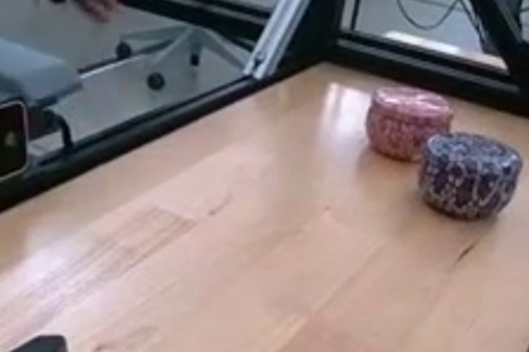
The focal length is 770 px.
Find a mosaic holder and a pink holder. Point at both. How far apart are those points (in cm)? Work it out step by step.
Mosaic holder: at (468, 173), depth: about 47.2 cm
Pink holder: at (409, 121), depth: about 54.7 cm
Difference across the image: about 4.8 cm
Depth difference = 54.7 - 47.2 = 7.5 cm
Straight-line distance = sqrt(difference across the image^2 + depth difference^2) = sqrt(4.8^2 + 7.5^2) = 8.9 cm
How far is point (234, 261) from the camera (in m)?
0.417
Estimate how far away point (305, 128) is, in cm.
59.9
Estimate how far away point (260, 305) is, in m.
0.380
